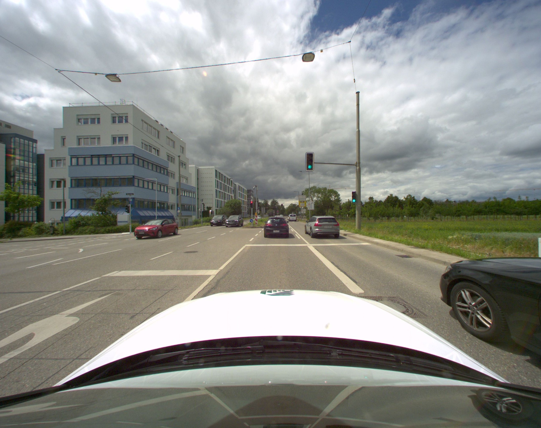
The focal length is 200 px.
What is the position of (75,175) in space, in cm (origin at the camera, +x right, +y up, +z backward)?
(-3379, 625, -3432)

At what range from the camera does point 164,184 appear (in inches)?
1672

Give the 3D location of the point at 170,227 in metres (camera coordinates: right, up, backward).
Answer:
(-8.70, -1.22, -16.91)

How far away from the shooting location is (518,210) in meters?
47.4

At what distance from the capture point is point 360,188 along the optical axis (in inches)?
614

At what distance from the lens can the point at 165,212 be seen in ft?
138

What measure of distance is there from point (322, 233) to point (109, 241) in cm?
1505

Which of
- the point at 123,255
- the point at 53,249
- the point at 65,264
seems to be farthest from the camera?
the point at 53,249

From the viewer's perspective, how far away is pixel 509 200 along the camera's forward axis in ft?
172

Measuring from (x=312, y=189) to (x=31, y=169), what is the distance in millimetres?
76502

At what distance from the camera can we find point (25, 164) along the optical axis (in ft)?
144

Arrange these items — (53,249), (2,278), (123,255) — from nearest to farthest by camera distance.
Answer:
(2,278), (123,255), (53,249)

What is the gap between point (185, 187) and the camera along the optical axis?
168 feet

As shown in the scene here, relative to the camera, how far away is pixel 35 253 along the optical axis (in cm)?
1001

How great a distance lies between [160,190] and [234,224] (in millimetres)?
22913

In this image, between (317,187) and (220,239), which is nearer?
(220,239)

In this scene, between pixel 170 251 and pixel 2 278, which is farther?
pixel 170 251

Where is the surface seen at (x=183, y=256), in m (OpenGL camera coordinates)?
(-3.49, -1.66, -7.81)

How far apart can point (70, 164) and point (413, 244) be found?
49275 millimetres

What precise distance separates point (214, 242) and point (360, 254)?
7.90m

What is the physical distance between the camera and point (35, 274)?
19.4 feet

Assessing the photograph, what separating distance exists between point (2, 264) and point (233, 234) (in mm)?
11344
